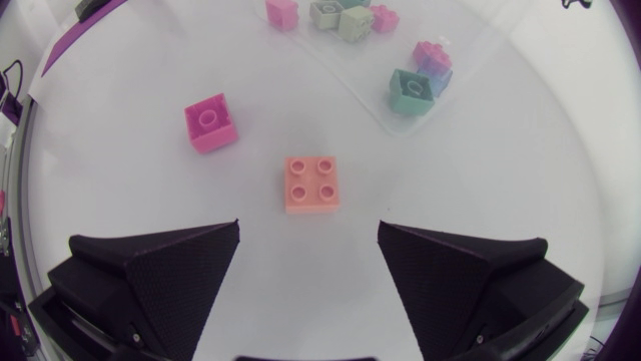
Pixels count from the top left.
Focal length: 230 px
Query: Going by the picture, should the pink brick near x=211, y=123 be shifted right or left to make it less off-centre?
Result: Right
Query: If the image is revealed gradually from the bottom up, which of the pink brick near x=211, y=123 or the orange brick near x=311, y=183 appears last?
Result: The pink brick
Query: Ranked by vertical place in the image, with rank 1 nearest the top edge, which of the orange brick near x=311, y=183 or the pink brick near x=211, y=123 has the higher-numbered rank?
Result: The orange brick
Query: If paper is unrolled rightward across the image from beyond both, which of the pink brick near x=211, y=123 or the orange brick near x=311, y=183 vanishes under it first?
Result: The pink brick
